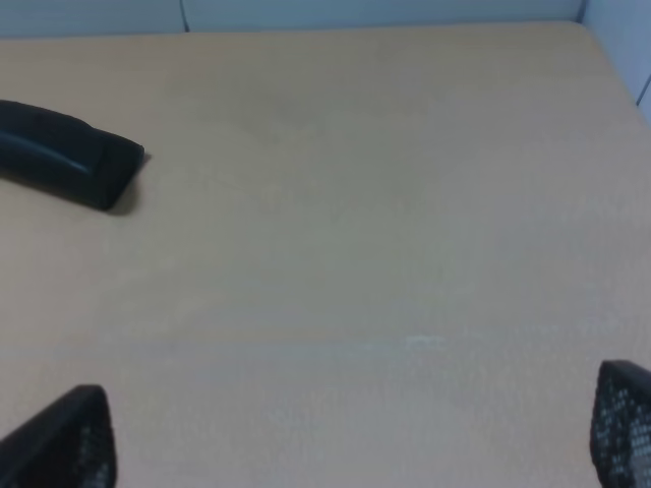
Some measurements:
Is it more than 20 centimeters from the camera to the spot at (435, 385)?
yes

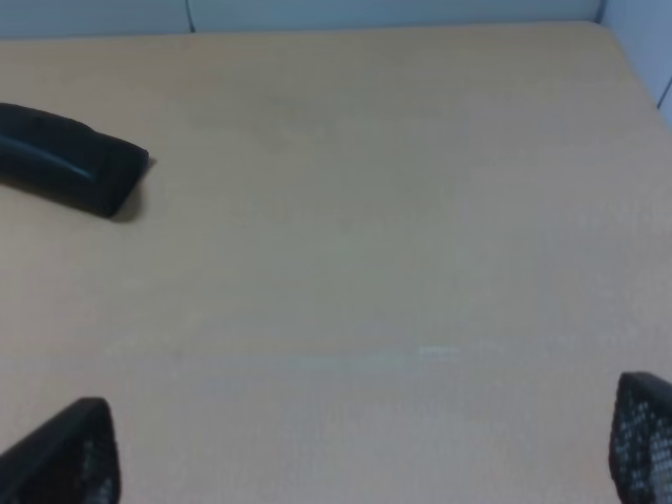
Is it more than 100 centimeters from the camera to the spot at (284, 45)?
no

